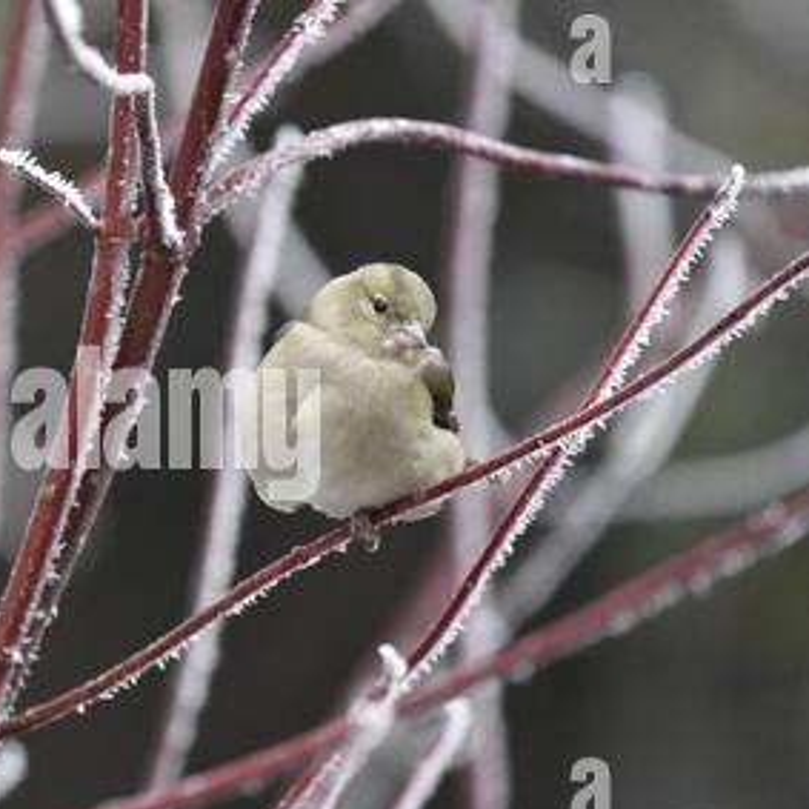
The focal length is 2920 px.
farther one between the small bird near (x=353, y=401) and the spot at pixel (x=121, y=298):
small bird near (x=353, y=401)
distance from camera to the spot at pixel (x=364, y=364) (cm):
115
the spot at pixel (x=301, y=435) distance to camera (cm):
117
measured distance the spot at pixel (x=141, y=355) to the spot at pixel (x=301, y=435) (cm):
29
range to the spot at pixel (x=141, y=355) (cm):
89
